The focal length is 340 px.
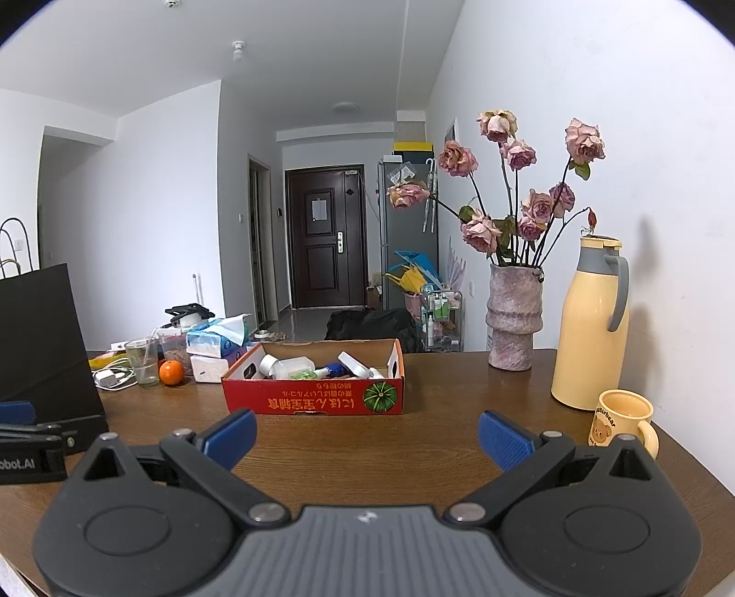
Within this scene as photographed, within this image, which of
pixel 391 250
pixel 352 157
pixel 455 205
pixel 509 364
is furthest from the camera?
pixel 352 157

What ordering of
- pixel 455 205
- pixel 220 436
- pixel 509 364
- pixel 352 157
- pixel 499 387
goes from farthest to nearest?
pixel 352 157 > pixel 455 205 > pixel 509 364 > pixel 499 387 > pixel 220 436

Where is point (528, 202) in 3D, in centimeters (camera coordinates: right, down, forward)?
(29.9, -24.4, 56.4)

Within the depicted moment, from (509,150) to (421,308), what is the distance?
2077 mm

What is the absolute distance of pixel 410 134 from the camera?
350.9cm

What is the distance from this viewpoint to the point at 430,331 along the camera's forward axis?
2335 mm

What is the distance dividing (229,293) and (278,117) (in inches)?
99.01

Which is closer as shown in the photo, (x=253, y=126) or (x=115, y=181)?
(x=115, y=181)

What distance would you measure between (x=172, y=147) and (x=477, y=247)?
3243 millimetres

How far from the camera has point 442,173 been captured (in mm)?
2728

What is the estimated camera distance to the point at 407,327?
6.131ft

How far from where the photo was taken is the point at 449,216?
263.7 cm

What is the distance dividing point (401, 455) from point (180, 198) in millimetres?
3152

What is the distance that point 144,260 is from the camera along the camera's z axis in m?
2.789

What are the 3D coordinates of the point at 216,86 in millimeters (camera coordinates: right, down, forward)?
(-1439, -2310, 2363)

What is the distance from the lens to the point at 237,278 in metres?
3.251

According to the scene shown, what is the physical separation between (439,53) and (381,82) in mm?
971

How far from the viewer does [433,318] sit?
7.433 ft

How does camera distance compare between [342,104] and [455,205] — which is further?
[342,104]

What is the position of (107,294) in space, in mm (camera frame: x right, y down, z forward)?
(-2830, -407, 2880)

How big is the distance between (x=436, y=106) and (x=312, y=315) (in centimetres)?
313.6

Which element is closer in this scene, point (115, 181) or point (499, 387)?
point (499, 387)

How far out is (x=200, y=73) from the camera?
212.2 cm
